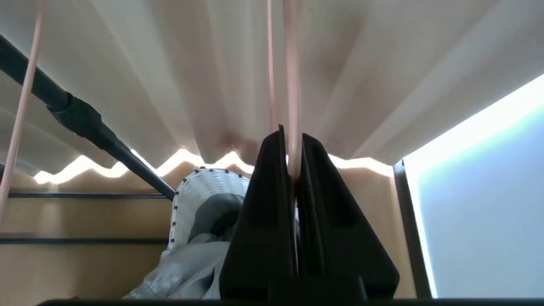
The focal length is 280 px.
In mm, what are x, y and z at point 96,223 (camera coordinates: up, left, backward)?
(-240, 599, -939)

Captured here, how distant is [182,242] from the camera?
632mm

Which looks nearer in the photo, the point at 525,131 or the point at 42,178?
the point at 525,131

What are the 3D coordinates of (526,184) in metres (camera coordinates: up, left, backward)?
(-0.071, -0.595, -0.632)

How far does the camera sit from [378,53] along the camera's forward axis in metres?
0.616

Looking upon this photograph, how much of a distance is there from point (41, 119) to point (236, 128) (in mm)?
501

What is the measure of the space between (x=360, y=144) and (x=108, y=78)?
2.738 feet

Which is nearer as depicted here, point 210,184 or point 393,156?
point 210,184

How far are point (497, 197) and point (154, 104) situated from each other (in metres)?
0.902

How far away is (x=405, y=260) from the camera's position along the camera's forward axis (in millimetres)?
1027

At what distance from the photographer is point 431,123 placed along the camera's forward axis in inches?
34.03

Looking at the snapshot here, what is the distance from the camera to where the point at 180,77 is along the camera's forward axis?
60.1 centimetres

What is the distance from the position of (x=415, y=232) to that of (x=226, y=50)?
3.032 ft

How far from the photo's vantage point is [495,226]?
0.713 m

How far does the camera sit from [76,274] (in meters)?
0.888

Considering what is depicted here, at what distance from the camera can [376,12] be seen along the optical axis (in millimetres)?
495

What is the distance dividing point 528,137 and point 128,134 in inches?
41.02

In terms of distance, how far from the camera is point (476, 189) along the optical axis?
76.2 centimetres

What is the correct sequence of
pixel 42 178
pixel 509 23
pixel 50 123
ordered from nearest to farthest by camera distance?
pixel 509 23 < pixel 50 123 < pixel 42 178

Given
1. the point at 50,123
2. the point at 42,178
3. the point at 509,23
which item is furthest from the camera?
the point at 42,178

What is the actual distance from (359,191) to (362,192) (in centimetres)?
1.1

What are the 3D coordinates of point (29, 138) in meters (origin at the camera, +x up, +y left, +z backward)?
(0.045, 0.663, -0.745)
